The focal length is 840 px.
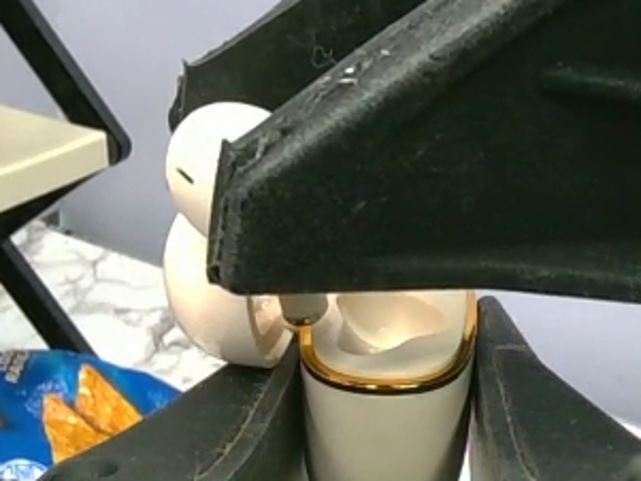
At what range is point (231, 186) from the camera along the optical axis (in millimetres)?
79

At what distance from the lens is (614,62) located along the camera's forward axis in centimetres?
8.0

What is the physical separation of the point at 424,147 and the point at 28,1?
1.713 feet

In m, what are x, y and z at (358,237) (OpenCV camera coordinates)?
(0.004, 0.000, 0.082)

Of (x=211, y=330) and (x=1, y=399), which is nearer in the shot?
(x=211, y=330)

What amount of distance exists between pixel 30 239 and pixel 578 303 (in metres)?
0.545

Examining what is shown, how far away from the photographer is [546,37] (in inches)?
3.01

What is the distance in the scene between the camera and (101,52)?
85.0 centimetres

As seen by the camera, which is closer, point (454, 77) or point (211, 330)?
point (454, 77)

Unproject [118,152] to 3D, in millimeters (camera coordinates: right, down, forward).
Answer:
(-126, -56, 545)

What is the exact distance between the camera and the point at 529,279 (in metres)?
0.089

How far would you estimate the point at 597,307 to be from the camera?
72.5cm

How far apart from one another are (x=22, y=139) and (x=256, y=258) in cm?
46.3

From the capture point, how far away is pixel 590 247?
0.300ft

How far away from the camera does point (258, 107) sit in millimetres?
99

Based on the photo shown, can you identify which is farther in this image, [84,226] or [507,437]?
[84,226]

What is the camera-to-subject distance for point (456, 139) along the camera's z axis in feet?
0.260

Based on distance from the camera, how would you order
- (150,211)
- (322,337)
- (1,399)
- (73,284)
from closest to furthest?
(322,337)
(1,399)
(73,284)
(150,211)

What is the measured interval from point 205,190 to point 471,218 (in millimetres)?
28

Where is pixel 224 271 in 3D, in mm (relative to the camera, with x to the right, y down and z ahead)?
(-9, 3, 81)

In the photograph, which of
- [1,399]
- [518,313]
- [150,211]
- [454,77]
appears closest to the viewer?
[454,77]

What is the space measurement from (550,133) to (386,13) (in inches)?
1.09

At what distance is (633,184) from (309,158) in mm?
37
